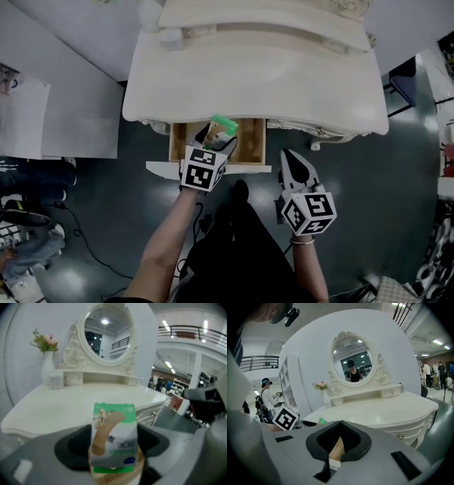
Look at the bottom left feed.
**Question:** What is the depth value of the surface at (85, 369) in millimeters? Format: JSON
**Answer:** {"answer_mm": 408}

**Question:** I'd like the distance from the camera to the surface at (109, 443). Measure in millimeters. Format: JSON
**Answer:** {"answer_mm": 67}

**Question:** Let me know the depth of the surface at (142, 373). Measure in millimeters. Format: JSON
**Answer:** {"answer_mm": 796}

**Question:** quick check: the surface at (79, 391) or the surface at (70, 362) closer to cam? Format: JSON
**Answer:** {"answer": "surface at (79, 391)"}

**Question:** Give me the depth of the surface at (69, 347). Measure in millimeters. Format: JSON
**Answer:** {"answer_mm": 294}

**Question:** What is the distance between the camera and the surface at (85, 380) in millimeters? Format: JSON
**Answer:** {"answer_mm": 418}

